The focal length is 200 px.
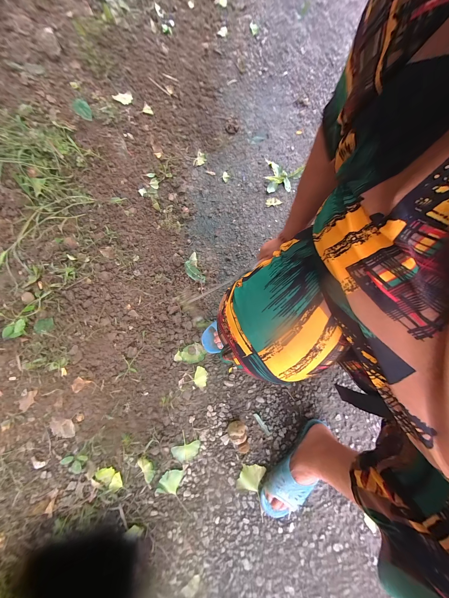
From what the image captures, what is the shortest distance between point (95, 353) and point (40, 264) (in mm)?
270

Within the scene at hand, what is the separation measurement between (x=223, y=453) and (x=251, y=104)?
1263 millimetres

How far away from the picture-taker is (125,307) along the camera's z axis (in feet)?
1.882

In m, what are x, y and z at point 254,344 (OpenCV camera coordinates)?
(0.028, 0.042, 0.184)

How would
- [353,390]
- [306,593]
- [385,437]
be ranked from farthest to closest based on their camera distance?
1. [306,593]
2. [385,437]
3. [353,390]

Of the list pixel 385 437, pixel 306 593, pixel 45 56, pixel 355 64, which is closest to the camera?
pixel 355 64

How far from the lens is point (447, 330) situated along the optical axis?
0.132 metres

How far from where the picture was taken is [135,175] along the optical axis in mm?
674

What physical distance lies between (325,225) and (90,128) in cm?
84.0

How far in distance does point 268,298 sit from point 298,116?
1.032 meters

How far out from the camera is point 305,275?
19.1cm

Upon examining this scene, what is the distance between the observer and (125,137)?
69.4 cm

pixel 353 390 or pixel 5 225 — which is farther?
pixel 5 225

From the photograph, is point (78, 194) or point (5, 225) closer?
point (5, 225)

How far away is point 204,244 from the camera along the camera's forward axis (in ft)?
2.200

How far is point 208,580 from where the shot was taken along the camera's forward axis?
1.460 ft

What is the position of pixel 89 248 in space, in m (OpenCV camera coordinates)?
(-0.383, -0.143, 0.572)

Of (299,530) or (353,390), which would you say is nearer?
(353,390)

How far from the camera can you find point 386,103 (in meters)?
0.142

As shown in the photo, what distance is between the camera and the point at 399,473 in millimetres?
276

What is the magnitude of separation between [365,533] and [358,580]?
91mm

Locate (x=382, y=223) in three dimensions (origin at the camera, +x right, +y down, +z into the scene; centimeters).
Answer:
(10.6, -5.0, 13.5)

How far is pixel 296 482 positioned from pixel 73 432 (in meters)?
0.532
